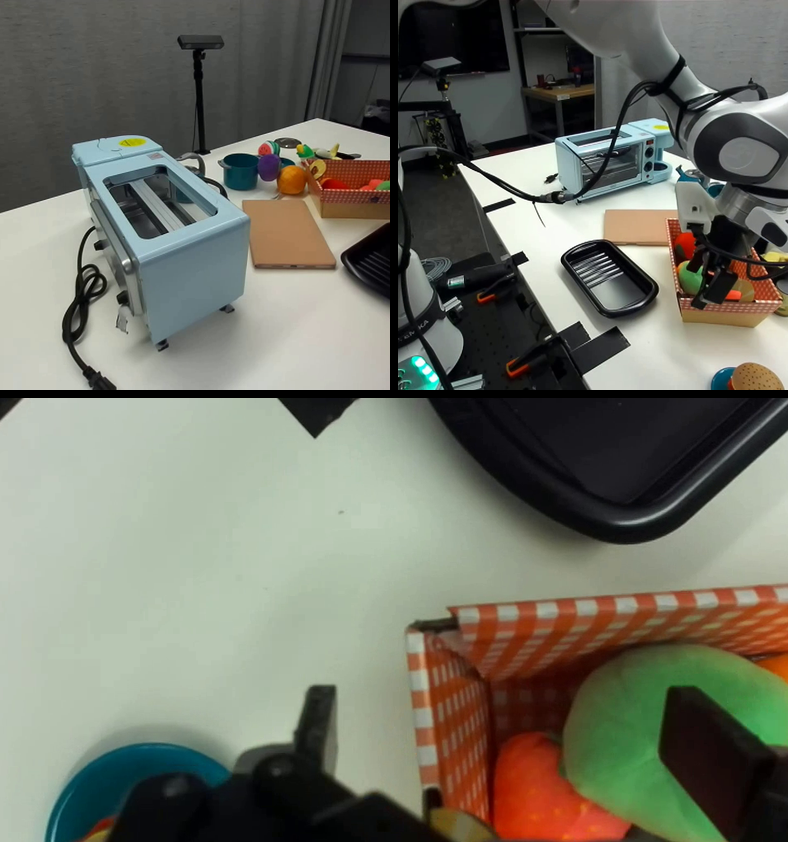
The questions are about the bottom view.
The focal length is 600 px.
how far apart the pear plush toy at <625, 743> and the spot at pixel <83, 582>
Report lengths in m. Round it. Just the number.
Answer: 0.23
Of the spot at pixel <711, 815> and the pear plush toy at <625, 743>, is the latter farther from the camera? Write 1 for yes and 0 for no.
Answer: 1
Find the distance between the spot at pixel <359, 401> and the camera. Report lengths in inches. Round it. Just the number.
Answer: 11
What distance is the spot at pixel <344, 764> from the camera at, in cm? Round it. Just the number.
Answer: 27
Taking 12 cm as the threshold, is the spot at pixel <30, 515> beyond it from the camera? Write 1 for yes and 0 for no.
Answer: 1
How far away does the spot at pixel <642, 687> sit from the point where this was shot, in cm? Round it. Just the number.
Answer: 18
